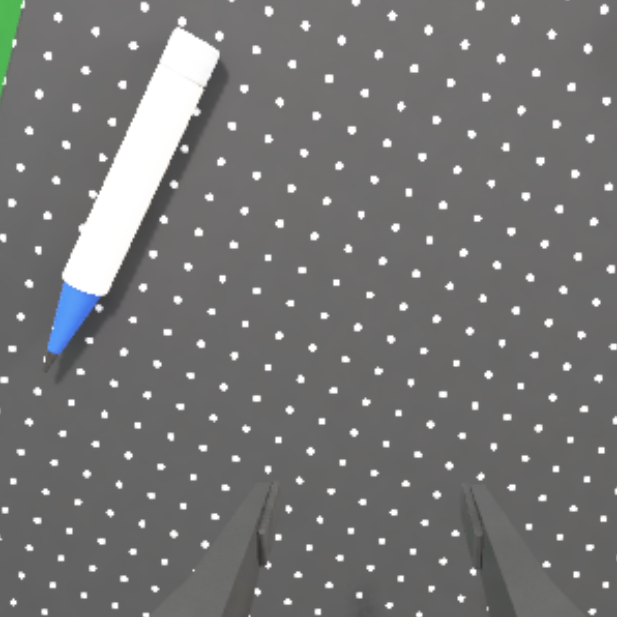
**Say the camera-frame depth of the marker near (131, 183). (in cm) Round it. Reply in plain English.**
The marker near (131, 183) has a depth from the camera of 24 cm.

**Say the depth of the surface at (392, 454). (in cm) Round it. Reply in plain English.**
The surface at (392, 454) has a depth from the camera of 27 cm.

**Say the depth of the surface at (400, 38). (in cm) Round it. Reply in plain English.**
The surface at (400, 38) has a depth from the camera of 23 cm.

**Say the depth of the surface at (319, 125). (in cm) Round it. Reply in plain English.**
The surface at (319, 125) has a depth from the camera of 24 cm.

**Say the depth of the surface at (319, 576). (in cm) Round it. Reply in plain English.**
The surface at (319, 576) has a depth from the camera of 28 cm.

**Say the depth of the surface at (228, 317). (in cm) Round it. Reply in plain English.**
The surface at (228, 317) has a depth from the camera of 26 cm.

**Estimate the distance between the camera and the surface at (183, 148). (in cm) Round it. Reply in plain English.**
The surface at (183, 148) is at a depth of 25 cm.

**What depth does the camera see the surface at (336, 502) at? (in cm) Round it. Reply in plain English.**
Measured from the camera, the surface at (336, 502) is 27 cm away.

